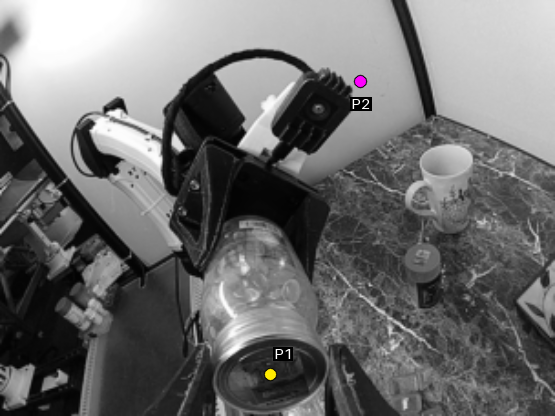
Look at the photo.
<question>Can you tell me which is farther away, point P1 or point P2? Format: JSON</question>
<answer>{"answer": "point P2"}</answer>
